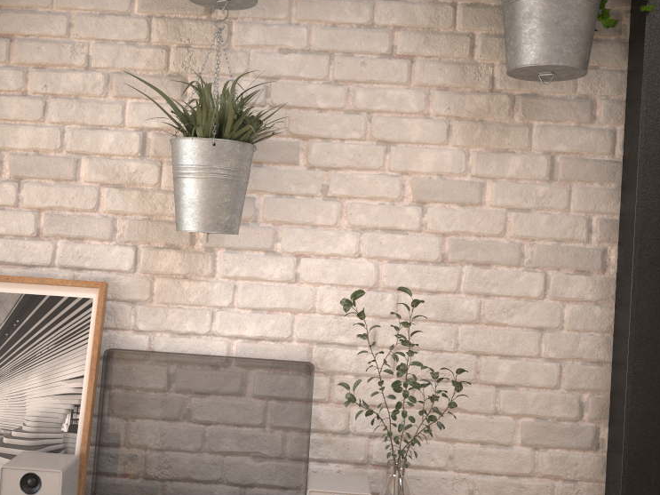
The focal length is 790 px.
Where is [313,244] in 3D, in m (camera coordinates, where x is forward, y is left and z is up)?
(1.93, 0.04, 0.01)

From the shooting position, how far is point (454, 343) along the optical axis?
1.93m

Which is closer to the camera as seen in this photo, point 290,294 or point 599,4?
point 599,4

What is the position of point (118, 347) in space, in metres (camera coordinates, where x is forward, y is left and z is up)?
(1.93, 0.52, -0.25)

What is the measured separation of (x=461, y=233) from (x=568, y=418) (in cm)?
51

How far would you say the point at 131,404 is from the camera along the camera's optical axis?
6.26ft

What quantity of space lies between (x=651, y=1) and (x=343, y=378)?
1.14 metres

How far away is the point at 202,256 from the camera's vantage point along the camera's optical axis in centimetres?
193

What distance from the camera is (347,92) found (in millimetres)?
1923

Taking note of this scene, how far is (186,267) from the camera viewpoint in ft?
6.32

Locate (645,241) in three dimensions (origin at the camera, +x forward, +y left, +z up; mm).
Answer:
(1891, -742, 16)

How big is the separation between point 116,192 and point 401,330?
778 millimetres

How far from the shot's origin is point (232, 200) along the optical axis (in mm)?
1698

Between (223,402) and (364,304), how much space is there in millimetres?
416

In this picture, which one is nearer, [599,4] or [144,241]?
[599,4]

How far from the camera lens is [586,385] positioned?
193 centimetres

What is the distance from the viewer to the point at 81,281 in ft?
6.13

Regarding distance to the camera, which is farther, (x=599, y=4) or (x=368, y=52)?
(x=368, y=52)

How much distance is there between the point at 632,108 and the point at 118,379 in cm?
139

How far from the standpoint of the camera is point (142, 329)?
1.93 metres

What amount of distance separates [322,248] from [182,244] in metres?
0.35
